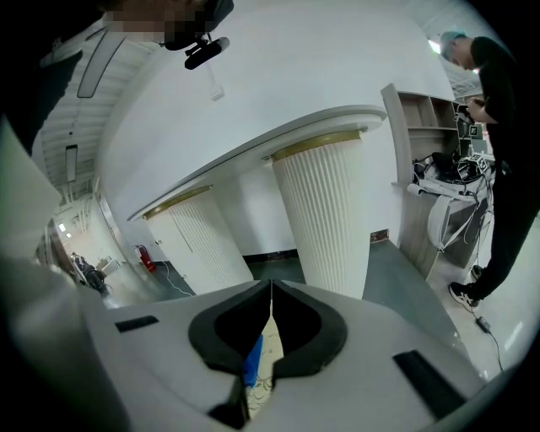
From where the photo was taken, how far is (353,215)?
0.29m

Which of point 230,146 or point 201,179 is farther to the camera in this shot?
point 201,179

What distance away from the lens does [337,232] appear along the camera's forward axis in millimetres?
320

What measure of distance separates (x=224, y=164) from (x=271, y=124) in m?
0.15

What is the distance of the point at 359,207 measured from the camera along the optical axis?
0.929 feet

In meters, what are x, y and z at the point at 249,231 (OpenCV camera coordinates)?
(-0.168, 0.117, 0.968)

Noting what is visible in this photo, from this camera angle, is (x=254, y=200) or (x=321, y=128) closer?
(x=321, y=128)

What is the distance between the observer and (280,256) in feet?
3.29

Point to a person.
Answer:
(505, 170)

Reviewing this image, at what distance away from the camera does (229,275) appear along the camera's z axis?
65.5 cm

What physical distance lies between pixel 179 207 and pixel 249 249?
0.68 meters

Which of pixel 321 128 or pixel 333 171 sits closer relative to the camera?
pixel 321 128

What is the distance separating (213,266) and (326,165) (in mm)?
643

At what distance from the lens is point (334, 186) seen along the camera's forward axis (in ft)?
0.89

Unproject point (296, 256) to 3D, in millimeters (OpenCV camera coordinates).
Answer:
(202, 322, 975)

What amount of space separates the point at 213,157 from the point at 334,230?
0.36m

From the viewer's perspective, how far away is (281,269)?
36.06 inches

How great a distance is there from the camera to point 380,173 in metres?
0.63
